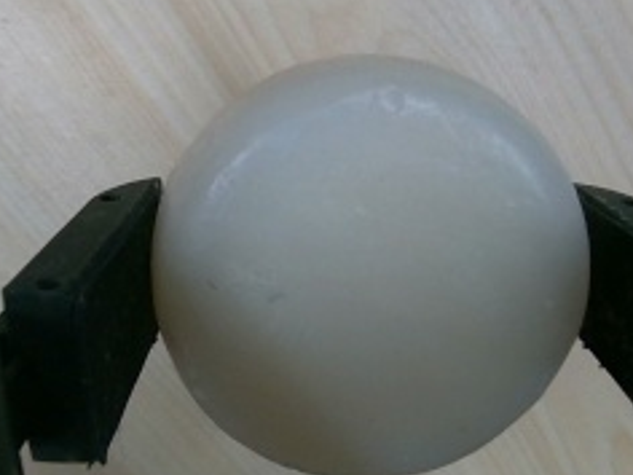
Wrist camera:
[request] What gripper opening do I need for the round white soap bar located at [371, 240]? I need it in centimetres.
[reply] 6.3 centimetres
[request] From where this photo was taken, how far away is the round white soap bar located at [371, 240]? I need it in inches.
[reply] 3.1 inches
